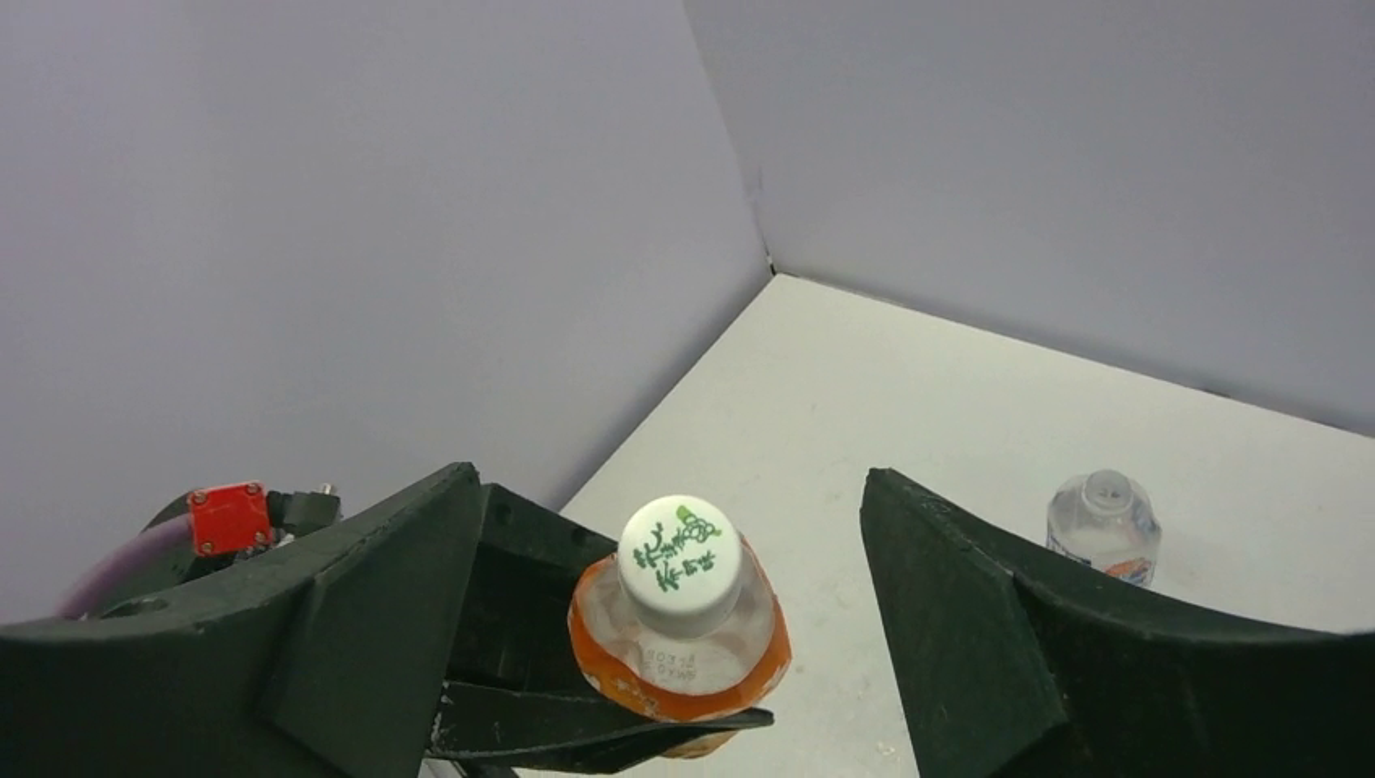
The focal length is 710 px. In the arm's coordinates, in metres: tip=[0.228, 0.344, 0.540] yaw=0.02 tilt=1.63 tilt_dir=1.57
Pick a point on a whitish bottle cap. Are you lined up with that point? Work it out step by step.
Whitish bottle cap: at (680, 555)
Spot straight below the gripper: (705, 535)
Error right in the picture: about -0.006 m
Error up in the picture: about -0.004 m
Picture right, in the arm's axes = (cos(yaw), sin(yaw)) = (cos(0.02), sin(0.02)) = (1.000, 0.020)
Picture up, in the arm's axes = (-sin(yaw), cos(yaw)) = (-0.020, 1.000)
Move = error right * picture right + error up * picture up = -0.006 * (1.000, 0.020) + (-0.004) * (-0.020, 1.000) = (-0.006, -0.004) m
Target = tip + move = (0.228, 0.344) + (-0.006, -0.004) = (0.222, 0.340) m
Distance to move = sqrt((-0.006)^2 + (-0.004)^2) = 0.007 m
Lined up (within 0.02 m)? 0.007 < 0.02, so yes
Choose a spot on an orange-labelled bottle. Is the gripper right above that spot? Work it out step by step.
Orange-labelled bottle: at (675, 616)
Spot straight below the gripper: (705, 535)
Error right in the picture: about -0.009 m
Error up in the picture: about -0.015 m
Picture right, in the arm's axes = (cos(yaw), sin(yaw)) = (cos(0.02), sin(0.02)) = (1.000, 0.020)
Picture up, in the arm's axes = (-sin(yaw), cos(yaw)) = (-0.020, 1.000)
Move = error right * picture right + error up * picture up = -0.009 * (1.000, 0.020) + (-0.015) * (-0.020, 1.000) = (-0.009, -0.015) m
Target = tip + move = (0.228, 0.344) + (-0.009, -0.015) = (0.219, 0.329) m
Distance to move = sqrt((-0.009)^2 + (-0.015)^2) = 0.017 m
Lined up (within 0.02 m)? 0.017 < 0.02, so yes
